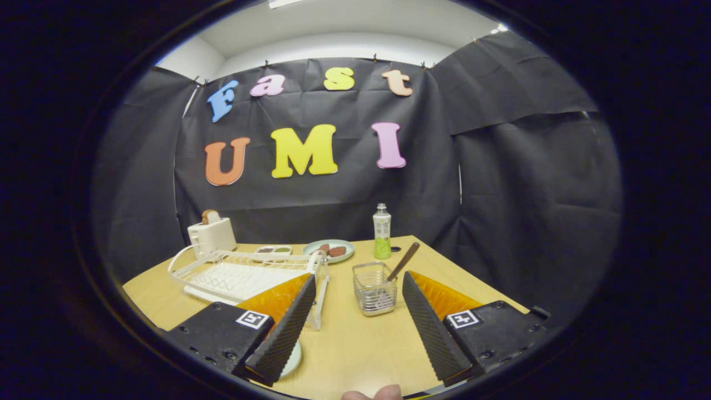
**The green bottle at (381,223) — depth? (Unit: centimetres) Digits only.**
58.2

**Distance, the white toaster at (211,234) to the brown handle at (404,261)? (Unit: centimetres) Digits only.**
67.4

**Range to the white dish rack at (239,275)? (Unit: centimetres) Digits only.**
40.6

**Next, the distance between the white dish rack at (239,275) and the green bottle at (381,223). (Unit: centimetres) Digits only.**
50.3

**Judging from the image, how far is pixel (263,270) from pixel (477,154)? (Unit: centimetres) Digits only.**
113.8

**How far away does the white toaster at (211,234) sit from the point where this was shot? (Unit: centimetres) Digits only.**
49.1

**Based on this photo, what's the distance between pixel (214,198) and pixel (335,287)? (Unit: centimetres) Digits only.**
88.4

